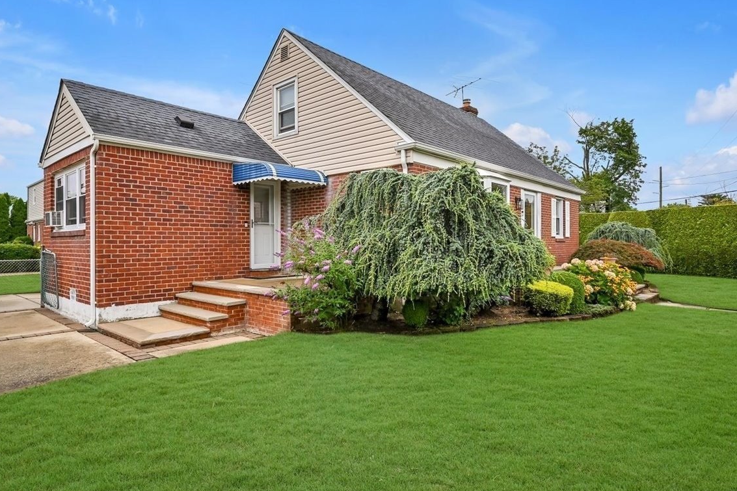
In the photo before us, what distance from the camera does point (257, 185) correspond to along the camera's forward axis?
9845mm

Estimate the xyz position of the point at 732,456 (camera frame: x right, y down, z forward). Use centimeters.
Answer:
(244, 142, 290)

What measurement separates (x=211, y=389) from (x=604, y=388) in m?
3.87

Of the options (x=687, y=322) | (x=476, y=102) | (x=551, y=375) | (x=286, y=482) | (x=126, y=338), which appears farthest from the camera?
(x=476, y=102)

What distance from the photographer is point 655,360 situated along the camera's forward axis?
5.23 metres

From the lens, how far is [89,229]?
745 centimetres

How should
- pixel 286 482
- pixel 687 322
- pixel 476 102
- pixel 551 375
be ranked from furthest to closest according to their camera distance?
pixel 476 102 → pixel 687 322 → pixel 551 375 → pixel 286 482

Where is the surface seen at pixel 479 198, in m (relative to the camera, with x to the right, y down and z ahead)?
(1.74, -0.74, 6.74)

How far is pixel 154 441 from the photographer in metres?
3.09

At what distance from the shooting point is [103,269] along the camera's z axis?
7.40m

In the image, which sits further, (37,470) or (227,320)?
(227,320)

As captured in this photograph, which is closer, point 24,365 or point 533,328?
point 24,365

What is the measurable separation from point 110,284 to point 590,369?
760 centimetres

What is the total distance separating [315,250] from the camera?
6849 mm

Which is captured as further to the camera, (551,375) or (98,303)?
(98,303)

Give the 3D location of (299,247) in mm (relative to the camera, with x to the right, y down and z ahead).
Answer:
(-1142, 30, 6989)

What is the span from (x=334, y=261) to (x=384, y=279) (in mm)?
826

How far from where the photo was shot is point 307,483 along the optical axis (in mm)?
2557

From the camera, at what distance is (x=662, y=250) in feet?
53.1

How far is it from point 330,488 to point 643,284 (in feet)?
41.5

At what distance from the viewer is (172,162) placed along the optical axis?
829 cm

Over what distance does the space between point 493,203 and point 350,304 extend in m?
2.88

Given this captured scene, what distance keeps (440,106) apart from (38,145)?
485 inches
